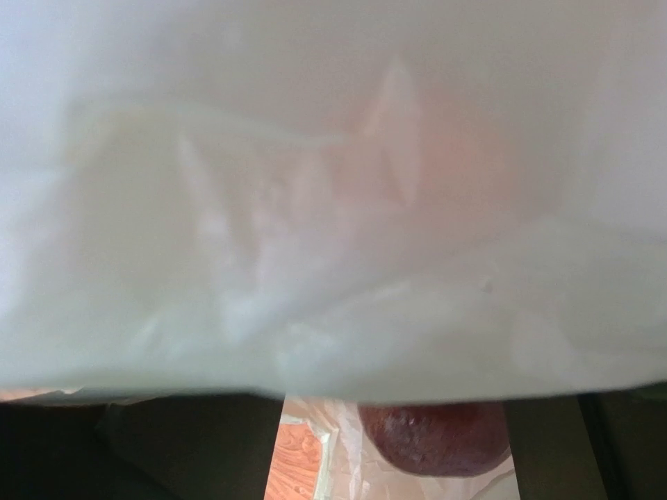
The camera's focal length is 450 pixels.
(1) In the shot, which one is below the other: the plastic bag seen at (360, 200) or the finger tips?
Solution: the finger tips
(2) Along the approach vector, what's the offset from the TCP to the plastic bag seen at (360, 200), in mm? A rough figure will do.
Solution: 55 mm
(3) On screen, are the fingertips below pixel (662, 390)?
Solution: no
